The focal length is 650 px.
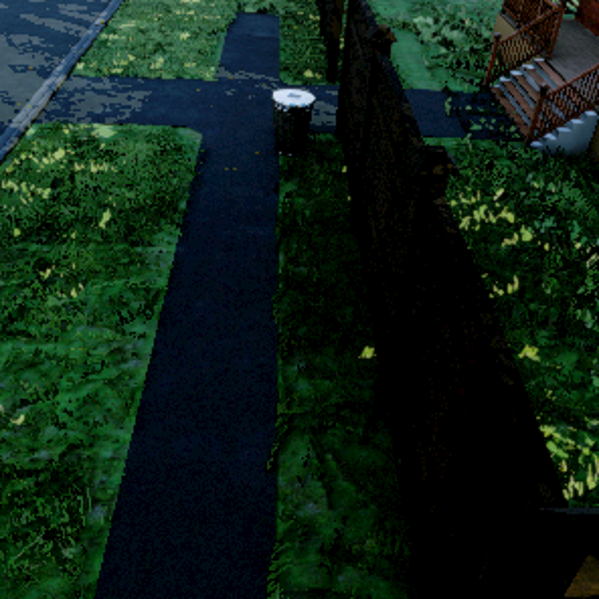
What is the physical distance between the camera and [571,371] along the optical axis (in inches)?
260

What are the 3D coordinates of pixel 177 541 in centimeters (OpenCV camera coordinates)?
(-91, 182, 505)

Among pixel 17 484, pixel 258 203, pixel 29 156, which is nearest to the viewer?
pixel 17 484

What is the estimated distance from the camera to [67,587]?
15.6ft

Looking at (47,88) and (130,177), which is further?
(47,88)

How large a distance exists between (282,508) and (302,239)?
389 cm

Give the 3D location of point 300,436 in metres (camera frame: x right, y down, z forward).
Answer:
(0.03, 1.22, 5.90)

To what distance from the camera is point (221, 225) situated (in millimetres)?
8593

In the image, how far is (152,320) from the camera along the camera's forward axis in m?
7.05

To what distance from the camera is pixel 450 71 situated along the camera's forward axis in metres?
13.9

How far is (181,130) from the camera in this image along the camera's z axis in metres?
10.9

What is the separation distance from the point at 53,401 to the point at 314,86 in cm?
889

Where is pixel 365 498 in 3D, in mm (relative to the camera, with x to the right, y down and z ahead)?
(561, 1639, 5378)

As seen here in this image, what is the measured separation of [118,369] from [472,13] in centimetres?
1638

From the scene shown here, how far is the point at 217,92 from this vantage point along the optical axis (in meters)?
12.3

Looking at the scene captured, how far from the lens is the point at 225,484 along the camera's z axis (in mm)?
5464

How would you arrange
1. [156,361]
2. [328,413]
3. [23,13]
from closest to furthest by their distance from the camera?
[328,413], [156,361], [23,13]

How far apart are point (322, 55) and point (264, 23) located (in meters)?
2.82

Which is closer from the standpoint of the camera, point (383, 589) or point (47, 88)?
point (383, 589)

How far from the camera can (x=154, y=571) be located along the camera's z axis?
4.86 metres

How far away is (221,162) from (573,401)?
20.5 ft

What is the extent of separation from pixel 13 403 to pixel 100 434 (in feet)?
3.00

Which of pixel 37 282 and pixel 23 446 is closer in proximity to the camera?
pixel 23 446
